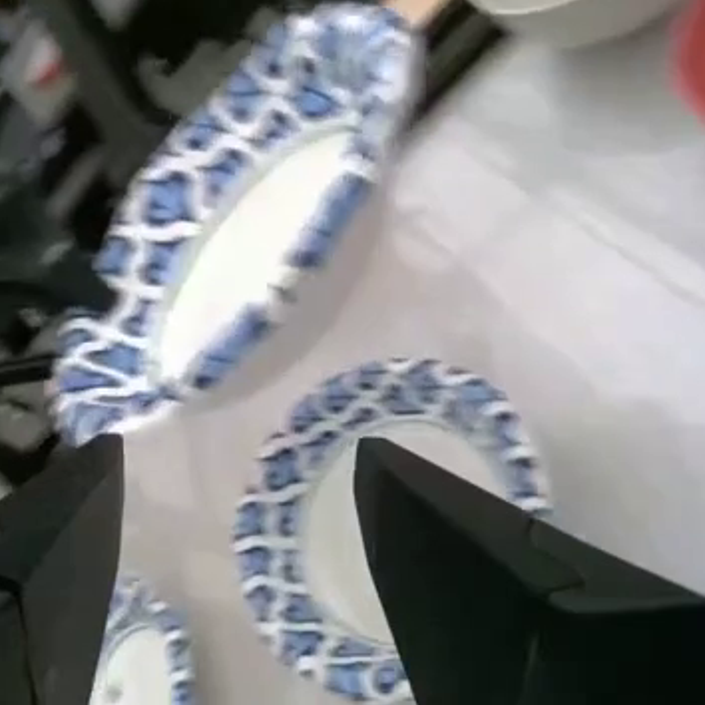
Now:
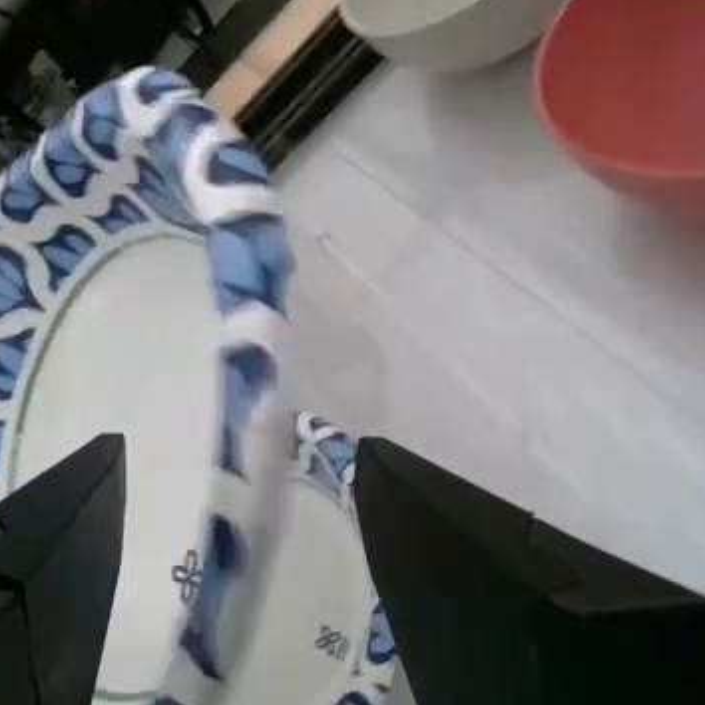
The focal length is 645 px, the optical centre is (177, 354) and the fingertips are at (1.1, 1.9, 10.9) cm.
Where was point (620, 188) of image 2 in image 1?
out of view
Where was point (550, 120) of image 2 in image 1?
[691, 89]
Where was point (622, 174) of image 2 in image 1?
out of view
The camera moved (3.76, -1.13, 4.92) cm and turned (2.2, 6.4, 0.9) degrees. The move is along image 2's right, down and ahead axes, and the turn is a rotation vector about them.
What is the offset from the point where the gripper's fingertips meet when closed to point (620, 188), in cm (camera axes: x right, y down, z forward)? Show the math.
Same point in image 1: out of view, so can't triangulate
Depth by eye ≈ 24.4 cm
Right of the camera ≈ 17.0 cm
Down from the camera ≈ -6.4 cm
From the fingertips = (right, down, depth) - fingertips = (17.0, -6.4, 24.4) - (1.1, 1.9, 10.9) = (15.9, -8.3, 13.5) cm
Between the fingers? no
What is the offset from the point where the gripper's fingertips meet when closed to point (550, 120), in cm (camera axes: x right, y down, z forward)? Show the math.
Same point in image 1: (691, 89)
Lens distortion: small, but the point shifts too little to triangulate reliably
Depth by eye ≈ 26.0 cm
Right of the camera ≈ 15.2 cm
Down from the camera ≈ -9.6 cm
From the fingertips = (right, down, depth) - fingertips = (15.2, -9.6, 26.0) - (1.1, 1.9, 10.9) = (14.1, -11.5, 15.1) cm
Between the fingers? no
